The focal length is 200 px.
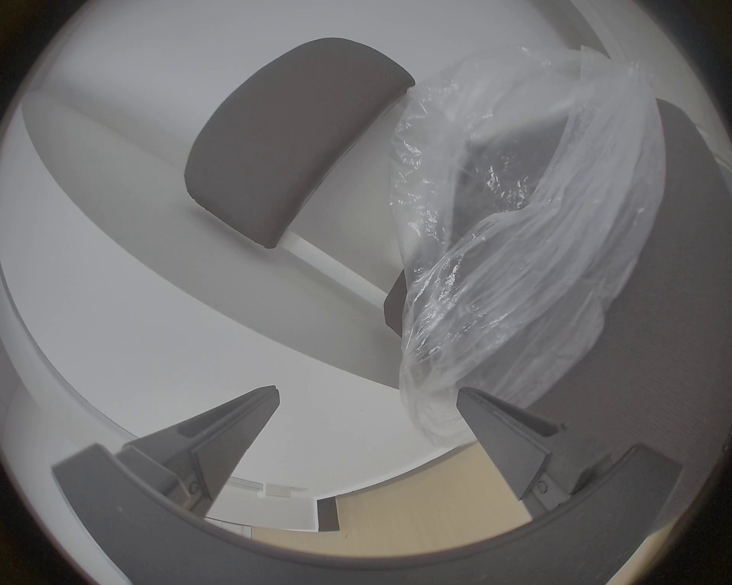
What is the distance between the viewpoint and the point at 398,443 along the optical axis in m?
0.313

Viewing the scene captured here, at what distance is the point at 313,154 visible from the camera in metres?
0.217

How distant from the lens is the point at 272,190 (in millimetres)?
209

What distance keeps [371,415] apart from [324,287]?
191 millimetres

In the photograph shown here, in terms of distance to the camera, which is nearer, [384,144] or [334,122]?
[334,122]

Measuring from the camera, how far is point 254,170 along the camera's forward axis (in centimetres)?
19.7

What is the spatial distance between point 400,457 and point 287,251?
0.484 meters

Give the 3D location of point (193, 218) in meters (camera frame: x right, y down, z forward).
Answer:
(-0.222, -0.096, 0.193)

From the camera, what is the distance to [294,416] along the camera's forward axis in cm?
21.5

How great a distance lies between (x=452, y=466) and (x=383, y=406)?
44.8cm

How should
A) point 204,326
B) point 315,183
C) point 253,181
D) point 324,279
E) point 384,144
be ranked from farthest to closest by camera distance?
point 384,144
point 324,279
point 315,183
point 253,181
point 204,326

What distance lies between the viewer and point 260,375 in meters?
0.172

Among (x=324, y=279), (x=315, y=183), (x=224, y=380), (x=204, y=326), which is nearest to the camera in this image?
(x=204, y=326)

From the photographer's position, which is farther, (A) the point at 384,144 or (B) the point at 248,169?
(A) the point at 384,144

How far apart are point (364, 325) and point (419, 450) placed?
1.095 feet

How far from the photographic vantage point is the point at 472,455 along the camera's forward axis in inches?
15.43

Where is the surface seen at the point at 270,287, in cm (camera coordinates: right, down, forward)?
(-10.7, -0.6, 20.7)

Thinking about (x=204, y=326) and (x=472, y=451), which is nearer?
(x=204, y=326)

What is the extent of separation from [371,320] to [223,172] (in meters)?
0.294

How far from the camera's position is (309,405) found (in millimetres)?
206

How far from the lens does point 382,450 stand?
12.74 inches

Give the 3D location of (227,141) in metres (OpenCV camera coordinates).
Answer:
(-0.176, -0.194, 0.178)

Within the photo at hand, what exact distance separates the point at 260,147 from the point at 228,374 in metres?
0.265
